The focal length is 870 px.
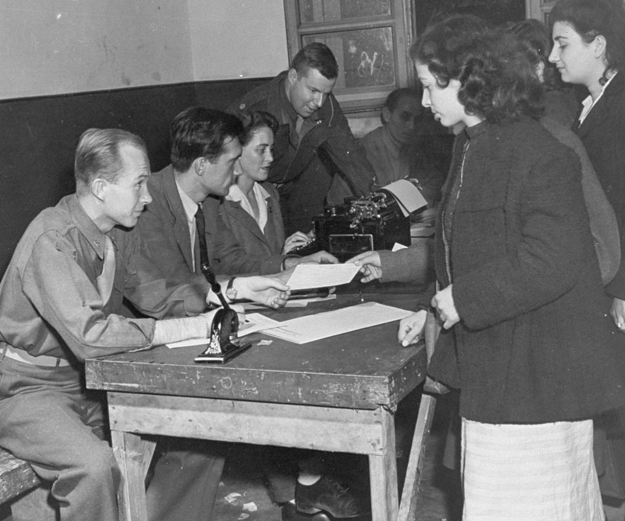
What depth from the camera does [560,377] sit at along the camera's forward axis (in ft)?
6.29

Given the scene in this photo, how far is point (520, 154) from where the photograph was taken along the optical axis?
1897 mm

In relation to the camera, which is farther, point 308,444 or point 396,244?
point 396,244

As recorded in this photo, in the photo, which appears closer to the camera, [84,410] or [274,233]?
[84,410]

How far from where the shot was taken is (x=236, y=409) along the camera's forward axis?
7.48 feet

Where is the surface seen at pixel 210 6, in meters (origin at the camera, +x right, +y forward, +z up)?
(-0.70, 5.99, 1.74)

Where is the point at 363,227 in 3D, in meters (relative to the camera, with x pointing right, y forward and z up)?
(0.19, 3.33, 0.13)

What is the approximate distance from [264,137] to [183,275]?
3.52 feet

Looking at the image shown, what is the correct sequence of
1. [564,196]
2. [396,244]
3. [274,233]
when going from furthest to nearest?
[274,233] → [396,244] → [564,196]

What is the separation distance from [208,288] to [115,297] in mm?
310

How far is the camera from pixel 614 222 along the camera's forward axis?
2.16 m

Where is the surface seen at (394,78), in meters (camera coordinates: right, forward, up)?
(0.54, 5.78, 1.21)

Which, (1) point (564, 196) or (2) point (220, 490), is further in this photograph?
(2) point (220, 490)

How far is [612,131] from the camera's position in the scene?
8.33ft

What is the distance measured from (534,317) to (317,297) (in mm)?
1215

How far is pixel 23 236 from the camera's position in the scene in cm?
257

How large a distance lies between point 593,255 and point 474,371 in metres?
0.38

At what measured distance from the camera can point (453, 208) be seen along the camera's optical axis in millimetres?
2026

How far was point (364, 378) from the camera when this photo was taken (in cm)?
207

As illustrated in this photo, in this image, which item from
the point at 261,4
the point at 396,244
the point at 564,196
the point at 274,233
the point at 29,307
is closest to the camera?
the point at 564,196

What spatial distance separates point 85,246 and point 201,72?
3.61 metres

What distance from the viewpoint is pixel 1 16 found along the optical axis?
388 cm

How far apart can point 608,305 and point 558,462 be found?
0.70 metres
